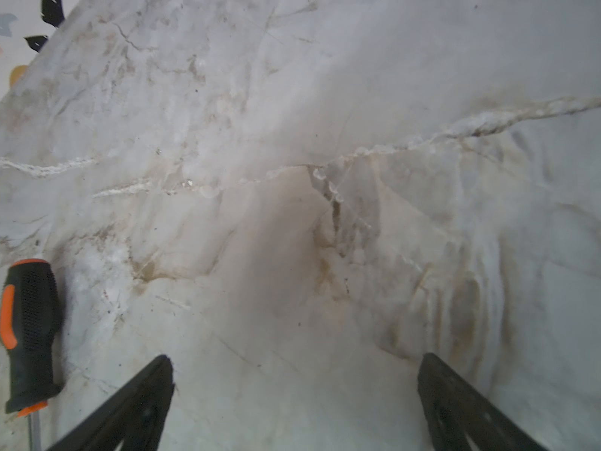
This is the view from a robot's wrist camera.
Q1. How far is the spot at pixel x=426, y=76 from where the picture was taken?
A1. 13.2 cm

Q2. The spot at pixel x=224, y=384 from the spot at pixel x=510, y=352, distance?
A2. 13.0 cm

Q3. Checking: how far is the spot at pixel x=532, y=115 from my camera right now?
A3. 11.1 cm

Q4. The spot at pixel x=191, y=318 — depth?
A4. 15.1 cm

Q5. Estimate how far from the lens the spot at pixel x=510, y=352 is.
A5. 9.7 cm

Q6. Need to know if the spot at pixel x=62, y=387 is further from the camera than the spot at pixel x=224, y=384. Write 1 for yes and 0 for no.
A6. 1

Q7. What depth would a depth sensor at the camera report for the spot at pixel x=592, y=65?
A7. 10.8 cm

